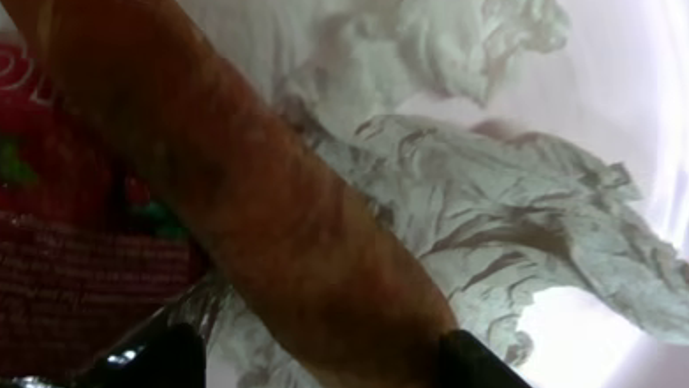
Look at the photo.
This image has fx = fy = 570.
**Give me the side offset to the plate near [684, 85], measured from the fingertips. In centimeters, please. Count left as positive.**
-7.7

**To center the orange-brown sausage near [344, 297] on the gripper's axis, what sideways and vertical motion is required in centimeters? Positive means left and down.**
-0.5, -1.4

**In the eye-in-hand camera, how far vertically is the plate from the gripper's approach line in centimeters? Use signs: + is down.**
-3.2

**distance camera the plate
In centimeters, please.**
11.9

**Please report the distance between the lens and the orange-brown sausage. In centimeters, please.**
8.7

